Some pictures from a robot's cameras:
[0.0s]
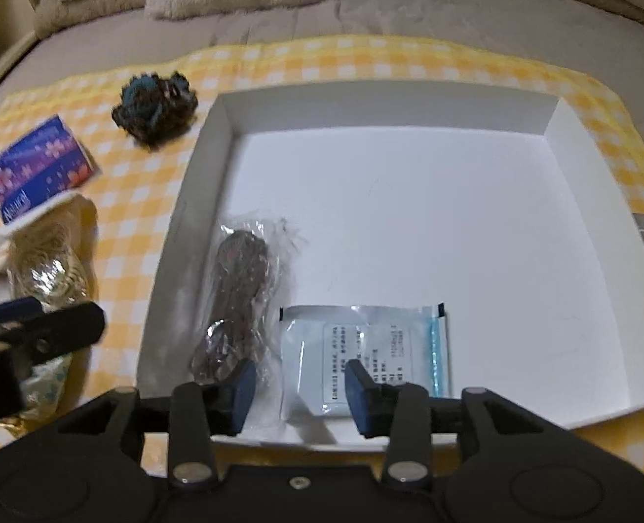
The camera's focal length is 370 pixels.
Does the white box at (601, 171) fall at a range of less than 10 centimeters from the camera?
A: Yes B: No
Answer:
B
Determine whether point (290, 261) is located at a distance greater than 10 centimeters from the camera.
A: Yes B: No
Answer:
A
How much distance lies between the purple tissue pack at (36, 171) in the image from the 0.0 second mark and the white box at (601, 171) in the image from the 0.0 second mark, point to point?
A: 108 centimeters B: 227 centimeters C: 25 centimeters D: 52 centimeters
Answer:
D
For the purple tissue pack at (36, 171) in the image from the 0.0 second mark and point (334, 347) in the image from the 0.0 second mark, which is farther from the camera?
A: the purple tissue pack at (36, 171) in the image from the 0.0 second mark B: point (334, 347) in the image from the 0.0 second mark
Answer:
A
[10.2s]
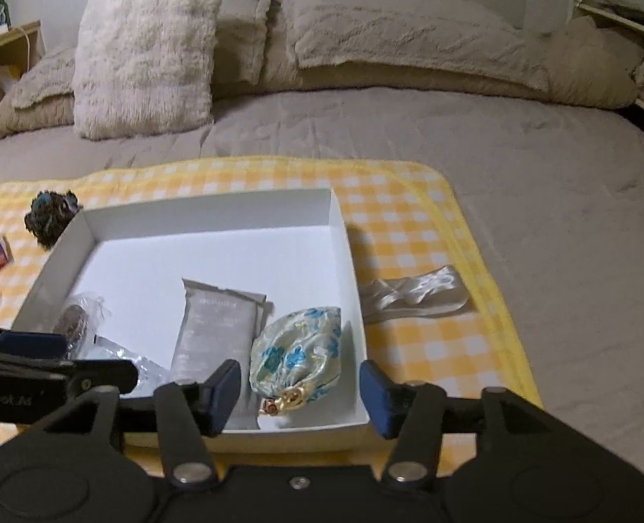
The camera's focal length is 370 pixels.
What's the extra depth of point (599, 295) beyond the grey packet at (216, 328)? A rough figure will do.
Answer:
6 centimeters
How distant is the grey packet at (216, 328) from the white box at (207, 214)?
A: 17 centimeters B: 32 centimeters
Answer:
A
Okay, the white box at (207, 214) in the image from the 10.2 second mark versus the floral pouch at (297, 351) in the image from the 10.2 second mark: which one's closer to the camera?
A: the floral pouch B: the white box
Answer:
A
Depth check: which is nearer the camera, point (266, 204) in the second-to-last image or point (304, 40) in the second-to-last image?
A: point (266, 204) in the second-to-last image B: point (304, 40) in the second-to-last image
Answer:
A
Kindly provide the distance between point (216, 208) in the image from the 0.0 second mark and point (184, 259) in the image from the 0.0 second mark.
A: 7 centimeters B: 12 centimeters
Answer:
A
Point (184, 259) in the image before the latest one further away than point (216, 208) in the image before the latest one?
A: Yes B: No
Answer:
B
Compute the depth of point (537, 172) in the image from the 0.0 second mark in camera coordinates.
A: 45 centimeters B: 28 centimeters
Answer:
B
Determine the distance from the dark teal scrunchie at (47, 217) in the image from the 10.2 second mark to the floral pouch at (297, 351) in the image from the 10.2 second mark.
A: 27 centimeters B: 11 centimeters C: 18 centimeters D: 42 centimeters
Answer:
D
